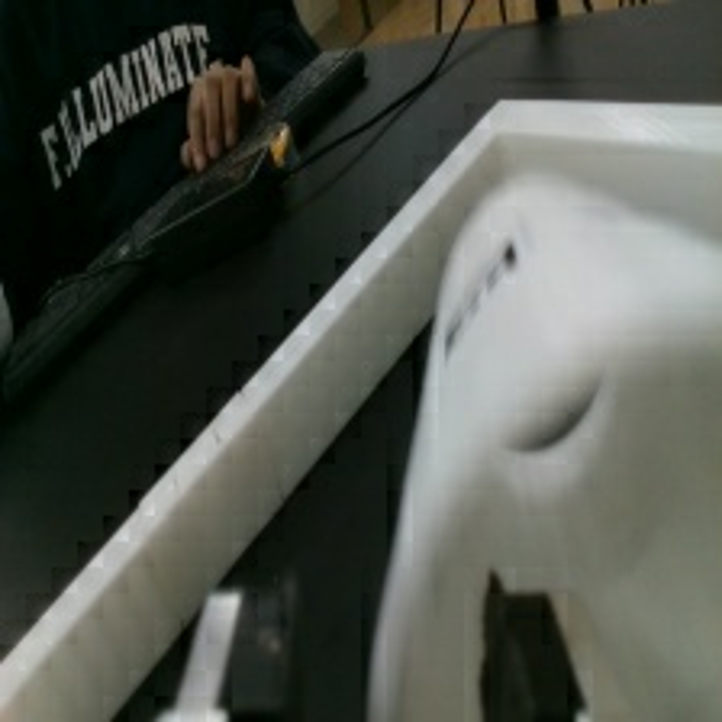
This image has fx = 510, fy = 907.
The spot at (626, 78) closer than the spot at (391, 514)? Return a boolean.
false
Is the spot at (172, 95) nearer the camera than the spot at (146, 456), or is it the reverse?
Of the two, the spot at (172, 95) and the spot at (146, 456), the one nearest the camera is the spot at (146, 456).
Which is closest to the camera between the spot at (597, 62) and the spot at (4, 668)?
Between the spot at (597, 62) and the spot at (4, 668), the one closer to the camera is the spot at (4, 668).
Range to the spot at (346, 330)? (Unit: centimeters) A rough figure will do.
From the lens, the spot at (346, 330) is about 25cm away.
